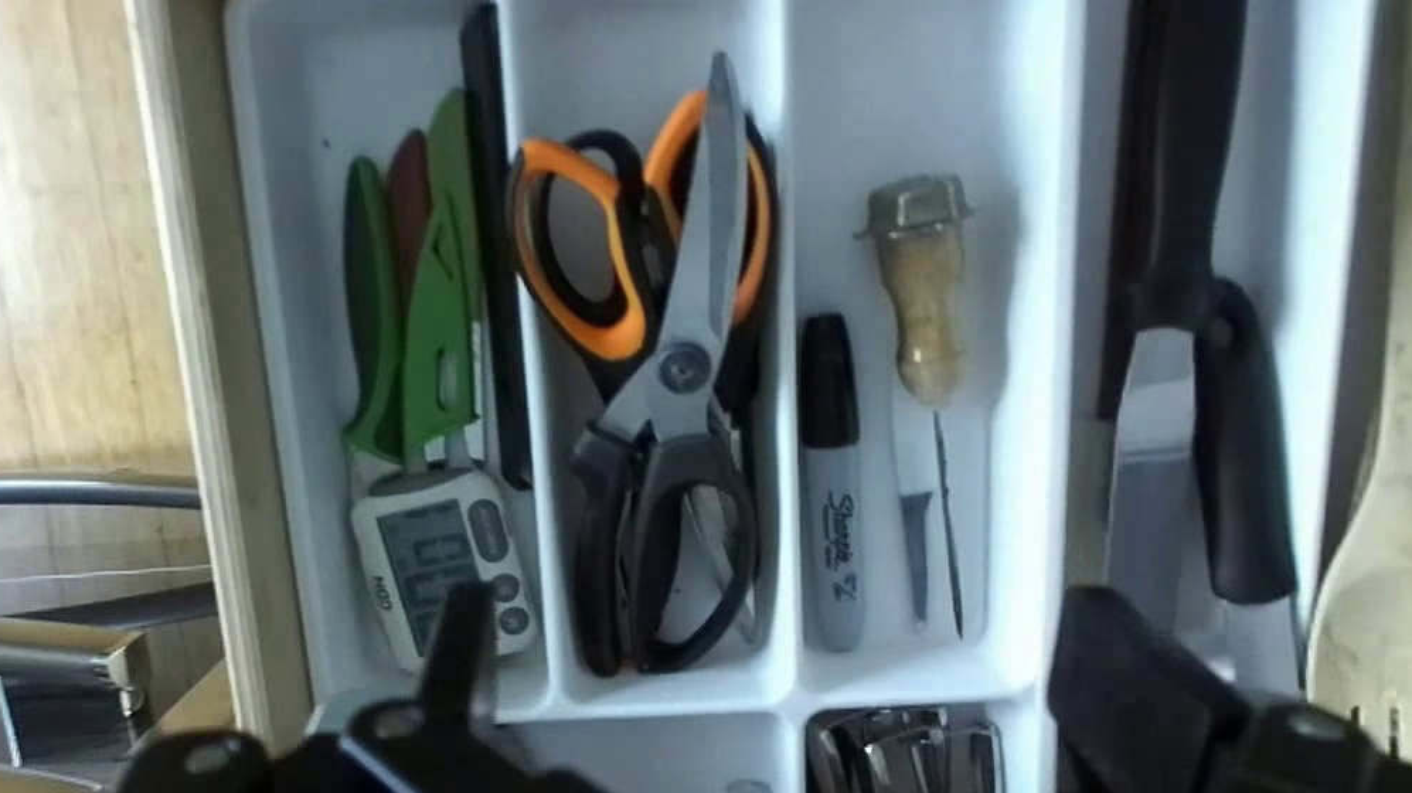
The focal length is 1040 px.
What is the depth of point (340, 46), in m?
0.393
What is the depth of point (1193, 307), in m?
0.369
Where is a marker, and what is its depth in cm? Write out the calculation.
Pixel: (824, 370)
Edge pixels: (825, 314), (836, 650)
Apparent size = sqrt((836 - 825)^2 + (650 - 314)^2) = 336 px
Real size: about 13.6 cm
Depth = focal length * real size / apparent size = 1040 * 13.6 / 336 = 42.1 cm
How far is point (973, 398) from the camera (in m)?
0.406
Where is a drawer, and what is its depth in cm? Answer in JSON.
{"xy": [962, 87], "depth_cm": 37.9}
